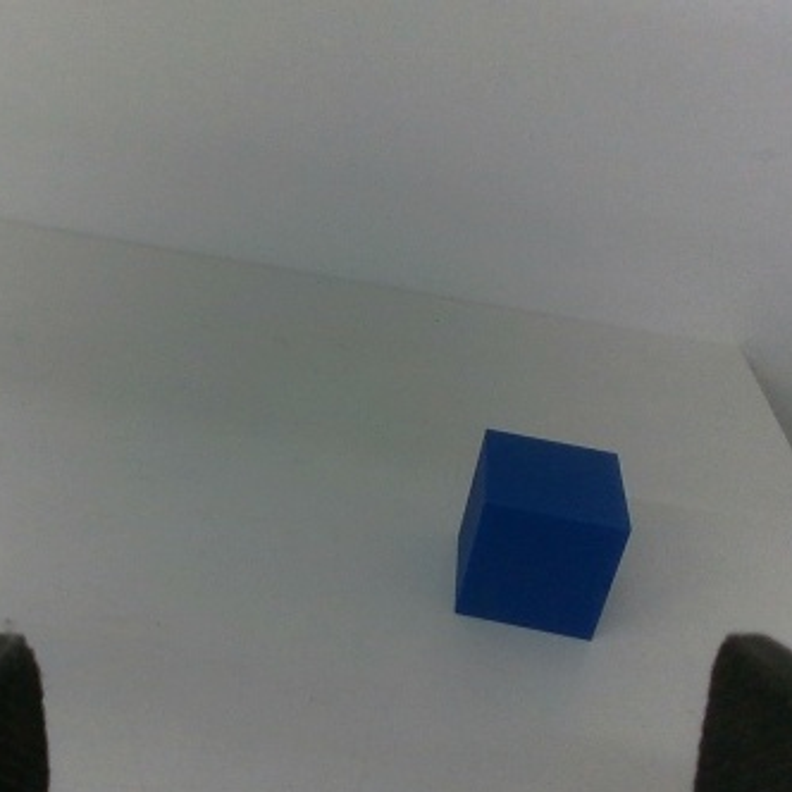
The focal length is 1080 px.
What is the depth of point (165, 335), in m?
0.540
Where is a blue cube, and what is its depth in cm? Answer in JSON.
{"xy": [537, 530], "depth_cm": 35.8}
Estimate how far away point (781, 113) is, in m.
0.557
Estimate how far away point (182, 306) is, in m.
0.573
